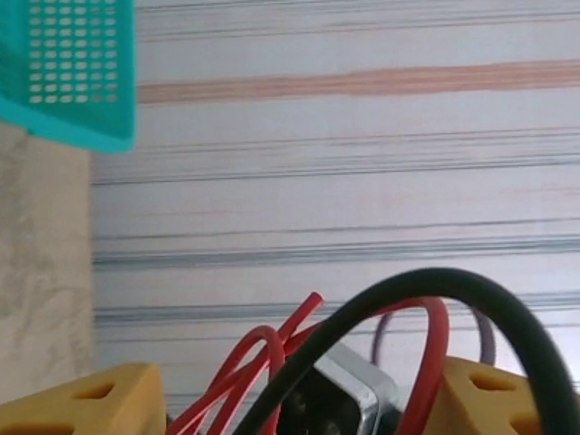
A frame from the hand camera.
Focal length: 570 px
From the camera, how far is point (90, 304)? 27.1in
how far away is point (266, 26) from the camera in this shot 29.5in
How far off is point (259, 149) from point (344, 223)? 5.9in
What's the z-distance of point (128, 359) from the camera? 30.1in
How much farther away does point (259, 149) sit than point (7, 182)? 9.9in
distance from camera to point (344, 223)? 29.7in
